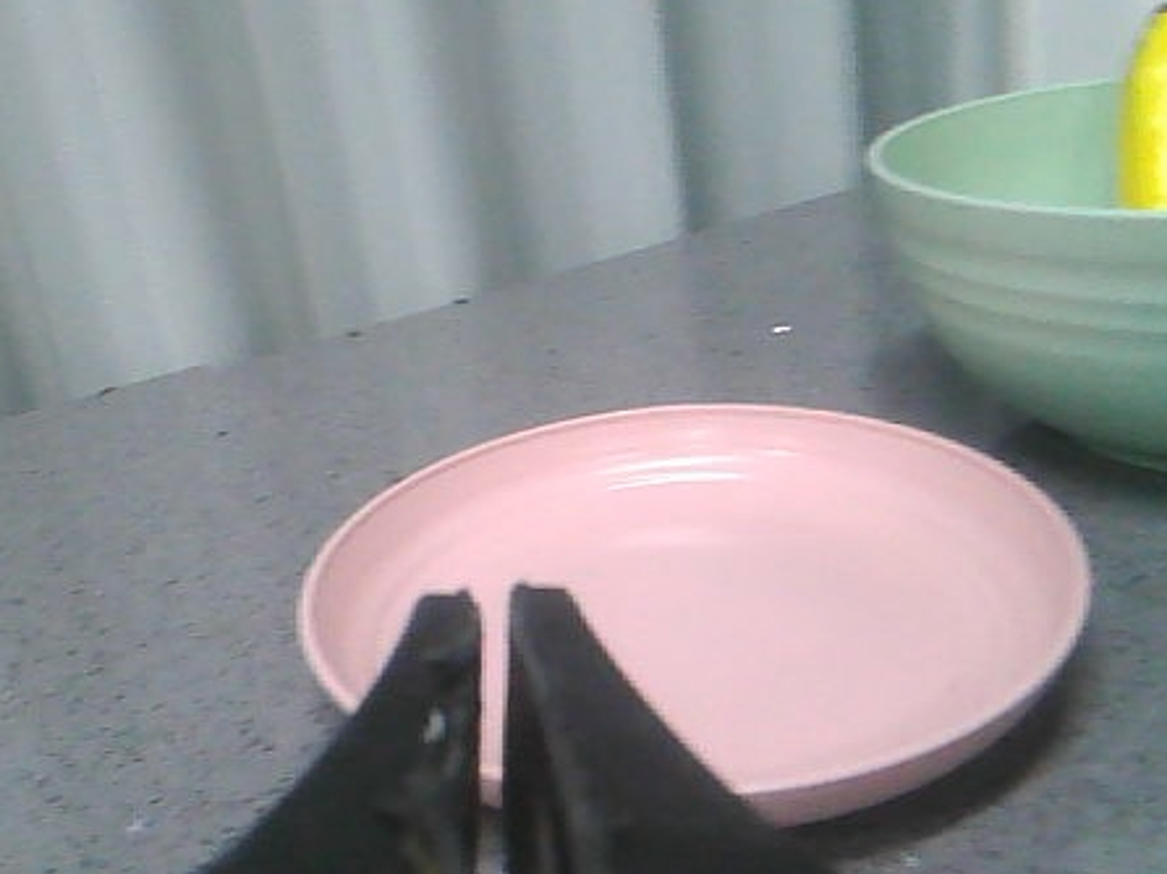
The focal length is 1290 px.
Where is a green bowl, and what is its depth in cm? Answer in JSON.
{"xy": [1152, 336], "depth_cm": 33.2}
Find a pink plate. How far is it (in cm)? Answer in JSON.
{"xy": [838, 597], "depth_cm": 35.2}
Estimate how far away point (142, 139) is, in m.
0.611
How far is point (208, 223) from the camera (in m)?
0.637
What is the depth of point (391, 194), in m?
0.674
